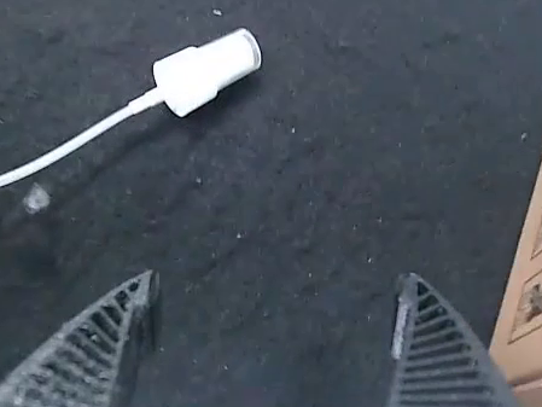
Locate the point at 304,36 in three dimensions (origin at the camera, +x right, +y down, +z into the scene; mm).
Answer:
(14, -71, 236)

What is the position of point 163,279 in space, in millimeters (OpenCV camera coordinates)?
(-37, 26, 185)

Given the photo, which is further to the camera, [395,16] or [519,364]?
[395,16]

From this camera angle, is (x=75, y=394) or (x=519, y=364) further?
(x=519, y=364)

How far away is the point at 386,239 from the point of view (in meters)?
0.196

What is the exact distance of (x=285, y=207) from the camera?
0.199 m

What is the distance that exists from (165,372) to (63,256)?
0.054 m

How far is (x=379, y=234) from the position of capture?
0.197 m

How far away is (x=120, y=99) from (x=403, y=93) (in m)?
0.114

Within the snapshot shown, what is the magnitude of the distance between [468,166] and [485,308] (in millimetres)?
54

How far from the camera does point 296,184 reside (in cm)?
20.4

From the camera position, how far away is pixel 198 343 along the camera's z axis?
177mm

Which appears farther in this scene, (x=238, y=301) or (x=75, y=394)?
(x=238, y=301)

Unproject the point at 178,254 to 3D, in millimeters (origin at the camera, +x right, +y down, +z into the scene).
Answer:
(-32, 18, 190)

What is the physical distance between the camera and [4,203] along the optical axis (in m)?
0.193

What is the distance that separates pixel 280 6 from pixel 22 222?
0.467ft

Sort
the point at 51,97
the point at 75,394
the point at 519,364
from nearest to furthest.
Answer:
the point at 75,394 < the point at 519,364 < the point at 51,97

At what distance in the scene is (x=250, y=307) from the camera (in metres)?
0.183

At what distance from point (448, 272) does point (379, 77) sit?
84 mm

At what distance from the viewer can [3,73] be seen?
21.9 cm

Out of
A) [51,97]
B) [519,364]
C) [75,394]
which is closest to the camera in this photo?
[75,394]

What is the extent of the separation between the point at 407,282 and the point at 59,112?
0.502 ft

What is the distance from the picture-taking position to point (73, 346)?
9.9 cm
